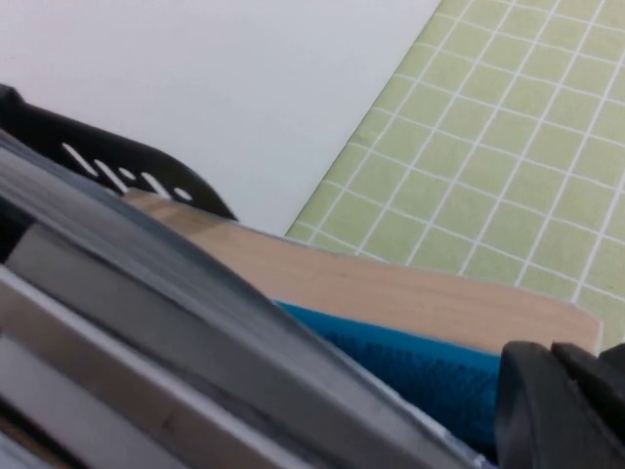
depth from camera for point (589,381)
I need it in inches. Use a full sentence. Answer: The range from the camera to point (589,381) is 3.9 inches.
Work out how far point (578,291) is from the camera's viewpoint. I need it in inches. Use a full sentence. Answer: From the lens, point (578,291) is about 18.9 inches away.
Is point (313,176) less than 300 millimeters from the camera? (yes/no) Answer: no
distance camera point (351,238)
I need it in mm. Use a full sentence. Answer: In this image, the depth of point (351,238) is roughly 545 millimeters.
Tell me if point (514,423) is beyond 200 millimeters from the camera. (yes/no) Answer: no
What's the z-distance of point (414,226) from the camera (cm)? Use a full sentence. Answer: The camera sees point (414,226) at a depth of 54.3 centimeters.
